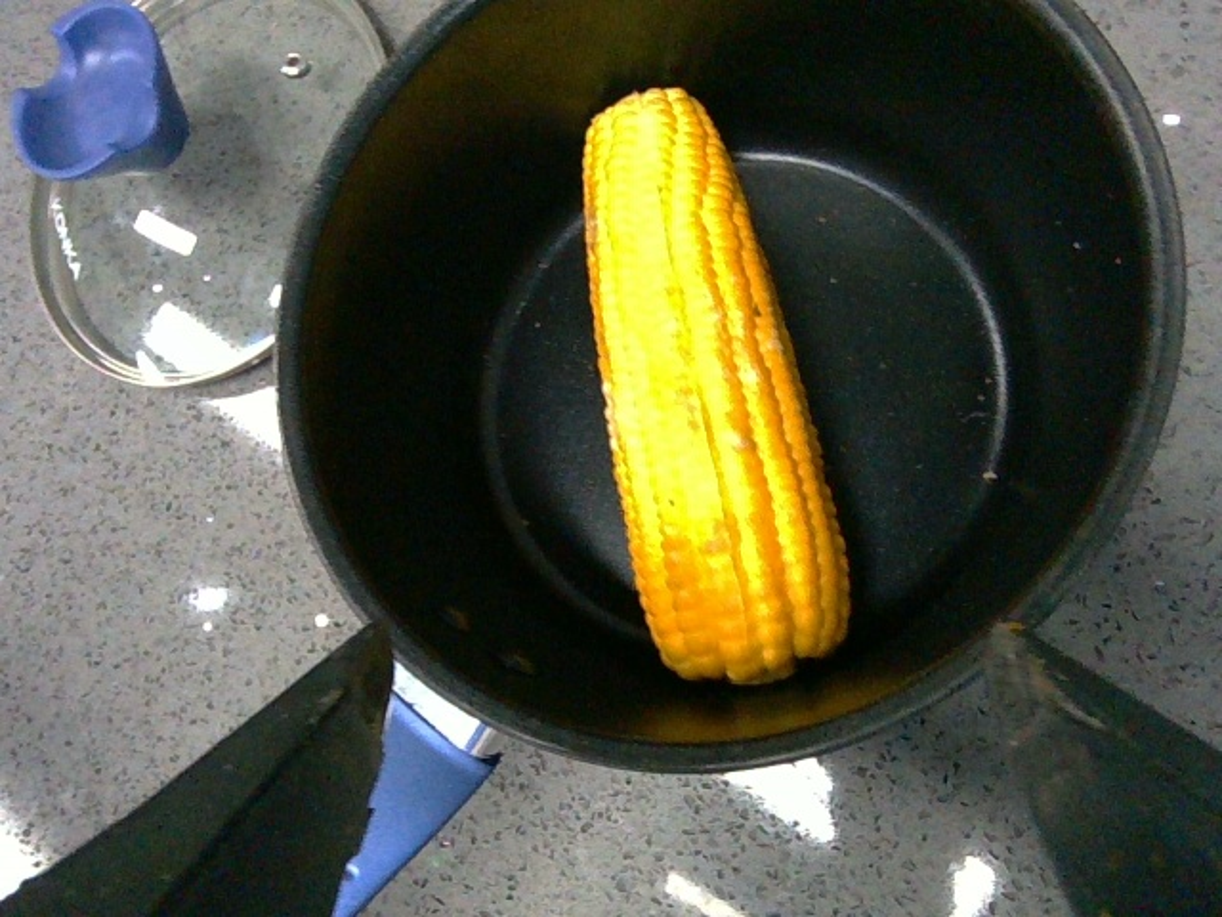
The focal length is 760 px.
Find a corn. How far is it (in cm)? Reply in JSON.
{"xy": [739, 564], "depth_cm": 17.0}
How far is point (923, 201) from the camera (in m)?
0.207
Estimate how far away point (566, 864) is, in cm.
21.8
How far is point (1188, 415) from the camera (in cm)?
19.0
